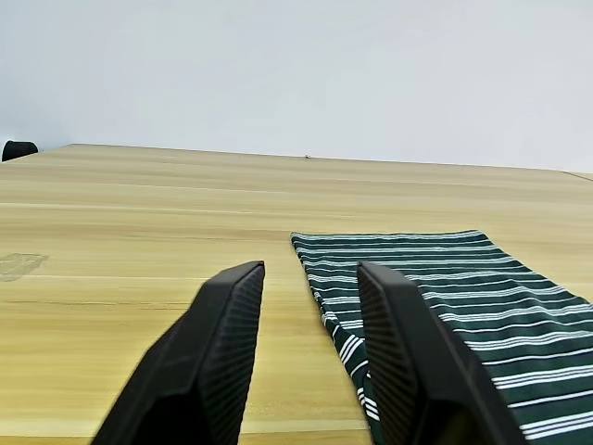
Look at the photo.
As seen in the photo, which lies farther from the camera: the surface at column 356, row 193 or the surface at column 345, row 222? surface at column 356, row 193
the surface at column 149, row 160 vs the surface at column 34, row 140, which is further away surface at column 34, row 140
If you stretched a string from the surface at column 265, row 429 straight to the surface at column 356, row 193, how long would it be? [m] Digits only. 0.472
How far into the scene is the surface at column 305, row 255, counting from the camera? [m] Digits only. 0.345
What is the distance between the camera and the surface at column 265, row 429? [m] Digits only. 0.165
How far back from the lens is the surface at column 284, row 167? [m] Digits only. 0.688
